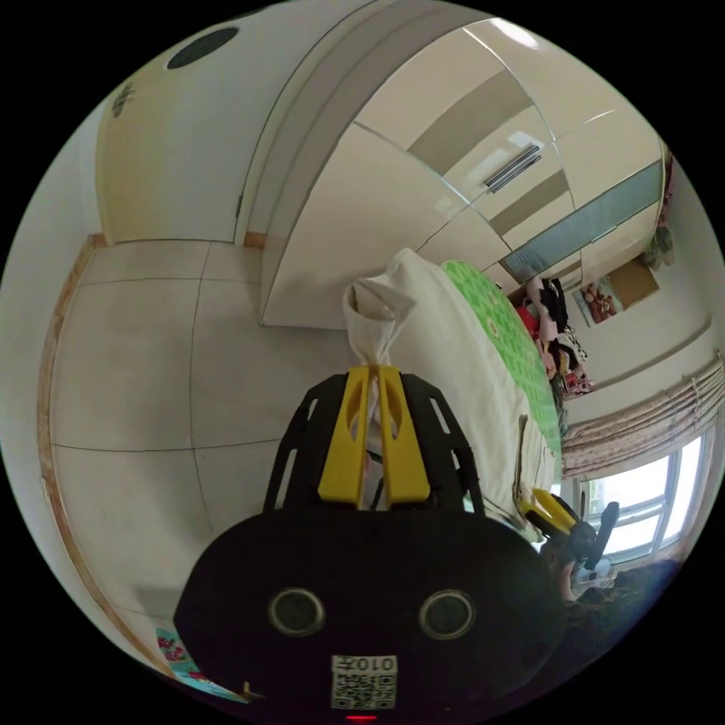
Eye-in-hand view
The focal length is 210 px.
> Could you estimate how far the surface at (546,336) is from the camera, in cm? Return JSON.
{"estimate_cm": 124.5}
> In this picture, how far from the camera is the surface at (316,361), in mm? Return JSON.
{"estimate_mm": 1296}
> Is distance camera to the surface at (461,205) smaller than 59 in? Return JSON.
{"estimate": true}
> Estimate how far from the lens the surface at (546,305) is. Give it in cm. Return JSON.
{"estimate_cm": 119.6}
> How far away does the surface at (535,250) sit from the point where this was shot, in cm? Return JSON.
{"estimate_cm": 93.8}
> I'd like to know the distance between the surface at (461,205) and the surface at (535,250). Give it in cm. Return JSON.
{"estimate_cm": 73.1}
